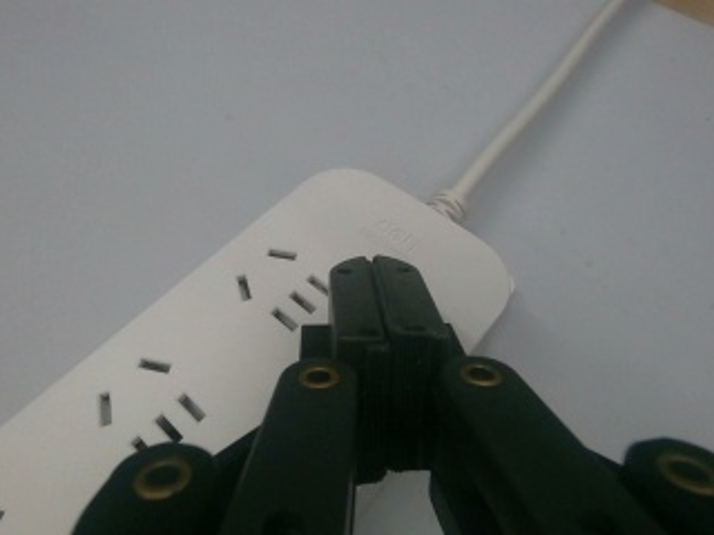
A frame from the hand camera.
How far is point (623, 440) from me, looking through this camera?
13.7 cm from the camera.
Which has the lower depth value, point (672, 146) or point (34, 462)?
Point (34, 462) is closest.
Pick the farther one: point (688, 154) or point (119, 395).
That would be point (688, 154).
Which is farther out, point (224, 90) or point (264, 355)?
Point (224, 90) is further away.
How much is the distance from point (672, 146) to point (34, 462)?
Best guess: 23.5 cm.
How much is the distance from point (688, 154) to point (119, 395)?
21.6 cm or so.
